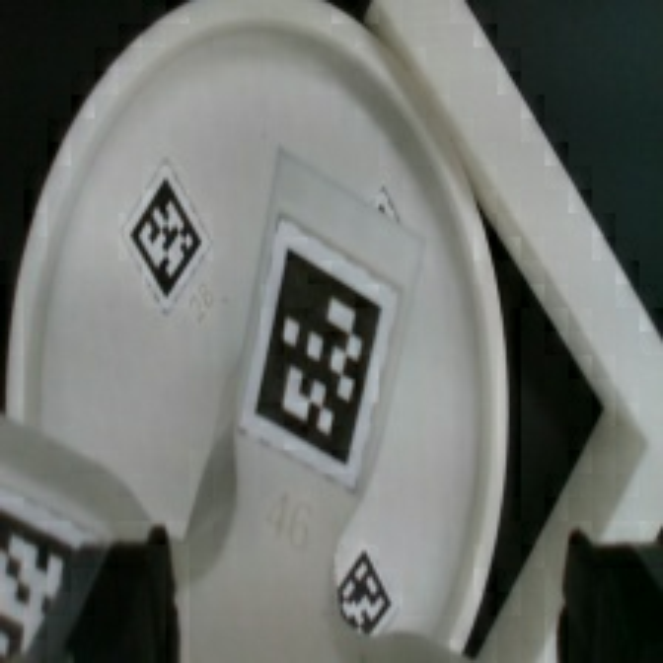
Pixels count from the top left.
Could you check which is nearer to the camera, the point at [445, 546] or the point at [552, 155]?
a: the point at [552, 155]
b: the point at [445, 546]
a
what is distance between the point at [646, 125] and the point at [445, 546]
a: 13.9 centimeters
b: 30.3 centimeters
a
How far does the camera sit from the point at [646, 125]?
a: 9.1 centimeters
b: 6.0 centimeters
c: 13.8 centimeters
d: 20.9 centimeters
d
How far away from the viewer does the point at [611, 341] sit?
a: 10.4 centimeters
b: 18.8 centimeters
b
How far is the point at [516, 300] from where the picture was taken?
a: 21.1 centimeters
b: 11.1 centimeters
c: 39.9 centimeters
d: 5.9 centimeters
a
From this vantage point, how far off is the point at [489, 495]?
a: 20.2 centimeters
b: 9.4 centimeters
a
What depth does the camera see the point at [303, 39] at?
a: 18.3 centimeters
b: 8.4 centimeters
a
